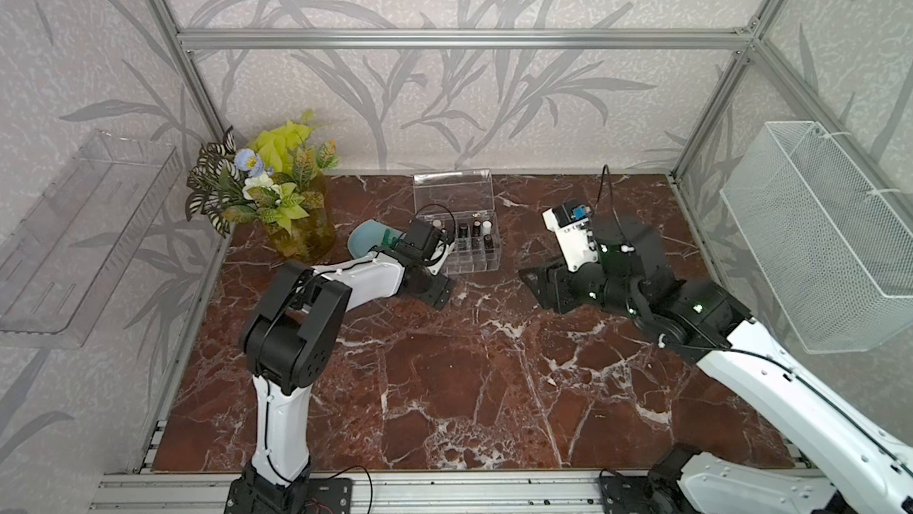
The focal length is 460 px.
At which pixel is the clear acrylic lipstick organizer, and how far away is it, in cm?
(465, 197), 118.3 cm
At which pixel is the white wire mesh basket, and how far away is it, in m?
(849, 279), 0.621 m
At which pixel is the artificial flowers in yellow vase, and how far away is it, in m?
(275, 180), 0.898 m
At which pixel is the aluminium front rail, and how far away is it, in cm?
(120, 502), 76.7 cm
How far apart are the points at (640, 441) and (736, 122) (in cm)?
73.3
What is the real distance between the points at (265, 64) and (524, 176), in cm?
68.2
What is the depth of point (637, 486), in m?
0.76
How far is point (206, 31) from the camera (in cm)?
95.4
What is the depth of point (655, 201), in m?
1.18
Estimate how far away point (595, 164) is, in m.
1.27
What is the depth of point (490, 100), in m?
1.11
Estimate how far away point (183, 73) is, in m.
1.00
